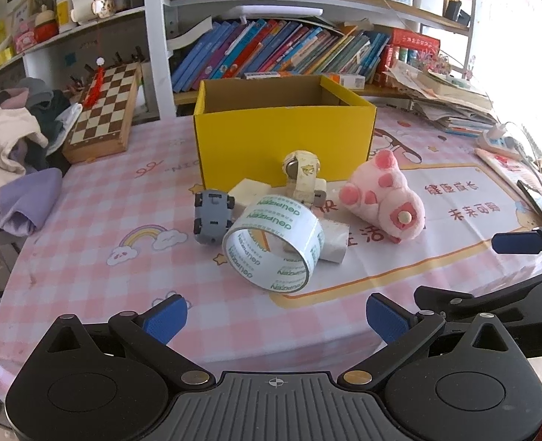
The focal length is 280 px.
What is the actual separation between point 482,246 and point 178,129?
610 millimetres

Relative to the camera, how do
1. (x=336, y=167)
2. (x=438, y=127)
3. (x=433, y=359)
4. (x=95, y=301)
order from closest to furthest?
1. (x=433, y=359)
2. (x=95, y=301)
3. (x=336, y=167)
4. (x=438, y=127)

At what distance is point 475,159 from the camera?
502 mm

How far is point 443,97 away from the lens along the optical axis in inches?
21.63

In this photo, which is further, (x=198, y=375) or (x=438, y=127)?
(x=438, y=127)

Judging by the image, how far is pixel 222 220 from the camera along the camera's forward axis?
0.287 meters

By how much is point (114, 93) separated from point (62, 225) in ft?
1.141

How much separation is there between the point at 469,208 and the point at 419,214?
0.585 ft

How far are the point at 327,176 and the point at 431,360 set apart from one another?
35.5 centimetres

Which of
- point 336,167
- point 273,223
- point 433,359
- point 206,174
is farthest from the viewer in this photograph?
point 336,167

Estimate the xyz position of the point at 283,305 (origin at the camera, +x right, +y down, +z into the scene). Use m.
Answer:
(0.011, 0.079, 0.250)

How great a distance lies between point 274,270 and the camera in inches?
10.93

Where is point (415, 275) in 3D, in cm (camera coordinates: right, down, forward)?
(15.9, 6.0, 27.0)

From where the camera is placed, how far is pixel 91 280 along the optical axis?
0.265 meters

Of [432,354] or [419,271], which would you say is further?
[419,271]

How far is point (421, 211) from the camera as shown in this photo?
27.6 centimetres

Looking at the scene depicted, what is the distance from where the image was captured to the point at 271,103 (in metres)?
0.507

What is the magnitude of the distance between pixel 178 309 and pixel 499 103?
97.4 cm

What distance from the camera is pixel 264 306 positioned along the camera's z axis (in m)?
0.249

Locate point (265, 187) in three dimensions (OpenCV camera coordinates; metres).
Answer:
(-0.006, -0.040, 0.342)

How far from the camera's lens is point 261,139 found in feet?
1.108

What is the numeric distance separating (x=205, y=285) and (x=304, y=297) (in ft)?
0.323

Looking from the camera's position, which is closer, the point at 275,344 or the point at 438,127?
the point at 275,344
